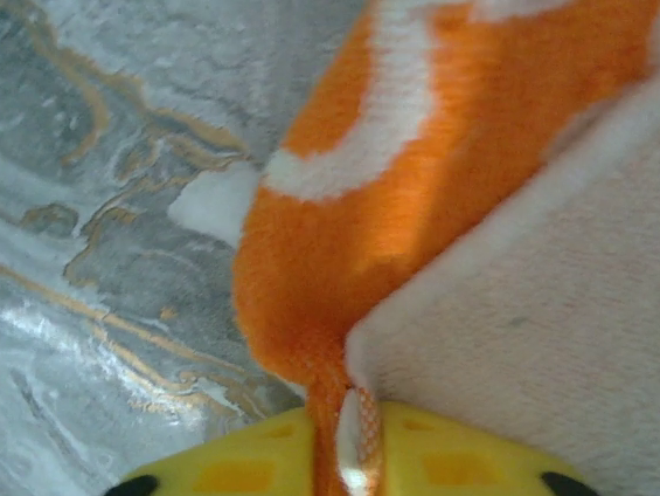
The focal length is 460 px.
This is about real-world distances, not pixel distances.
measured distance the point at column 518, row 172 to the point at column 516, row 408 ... 4.3 cm
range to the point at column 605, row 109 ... 7.9 cm
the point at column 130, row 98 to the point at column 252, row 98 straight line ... 2.3 cm
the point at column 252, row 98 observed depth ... 8.6 cm
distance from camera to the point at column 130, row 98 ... 8.5 cm
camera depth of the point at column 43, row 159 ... 8.6 cm
